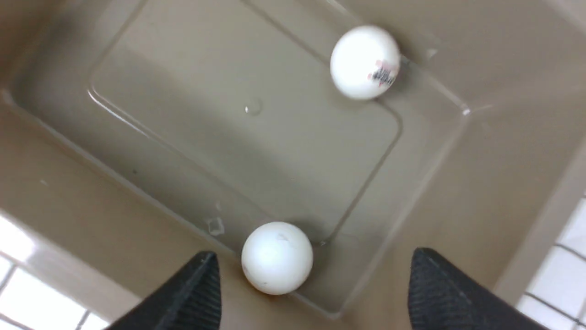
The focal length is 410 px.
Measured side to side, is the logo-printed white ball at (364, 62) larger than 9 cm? no
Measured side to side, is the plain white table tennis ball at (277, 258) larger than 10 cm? no
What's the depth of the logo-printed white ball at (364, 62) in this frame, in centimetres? 23.1 cm
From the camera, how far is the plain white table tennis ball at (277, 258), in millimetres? 218 mm
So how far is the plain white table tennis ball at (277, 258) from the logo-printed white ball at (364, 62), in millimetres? 118 mm
